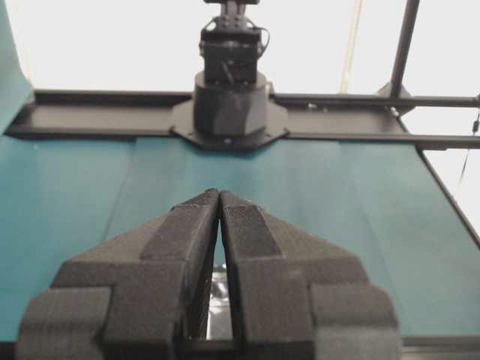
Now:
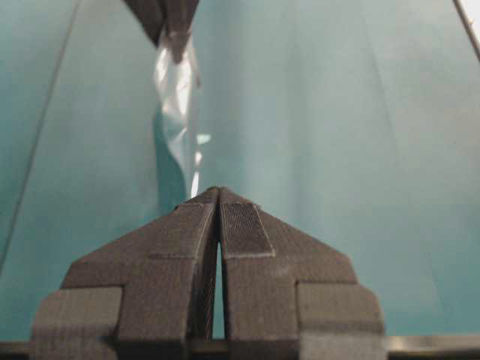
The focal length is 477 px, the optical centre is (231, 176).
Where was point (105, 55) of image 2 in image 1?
[135, 188]
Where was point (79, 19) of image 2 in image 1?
[115, 165]
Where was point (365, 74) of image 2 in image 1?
[344, 194]
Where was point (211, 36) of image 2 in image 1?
[219, 172]
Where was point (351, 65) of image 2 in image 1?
[332, 188]
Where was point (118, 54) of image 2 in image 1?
[146, 187]
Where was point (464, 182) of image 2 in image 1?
[435, 268]
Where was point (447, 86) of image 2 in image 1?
[413, 200]
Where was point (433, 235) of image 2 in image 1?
[411, 308]
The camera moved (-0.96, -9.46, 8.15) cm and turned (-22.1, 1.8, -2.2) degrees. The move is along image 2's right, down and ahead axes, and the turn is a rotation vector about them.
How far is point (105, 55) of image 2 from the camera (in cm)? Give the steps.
Same point in image 1: (135, 188)
Lens distortion: small
With the camera's turn undone = (135, 188) rotated by (22.1, -1.8, 2.2) degrees = (115, -9)
Disparity in y = -9 - 55 = -64 px
Pixels from centre = -9 - 176 = -185 px
Depth = (focal length * move down - pixels from centre * move ahead) / disparity = (477 * (-9.46) - (-185) * 8.15) / (-64) = (-4512.42 - (-1507.75)) / (-64) = -3004.67 / (-64) = 46.9 cm
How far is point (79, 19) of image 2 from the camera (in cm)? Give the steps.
Same point in image 1: (115, 165)
Lens distortion: small
With the camera's turn undone = (115, 165) rotated by (22.1, -1.8, 2.2) degrees = (92, -37)
Disparity in y = -37 - 19 = -56 px
Pixels from centre = -37 - 176 = -213 px
Depth = (focal length * move down - pixels from centre * move ahead) / disparity = (477 * (-9.46) - (-213) * 8.15) / (-56) = (-4512.42 - (-1735.95)) / (-56) = -2776.47 / (-56) = 49.6 cm
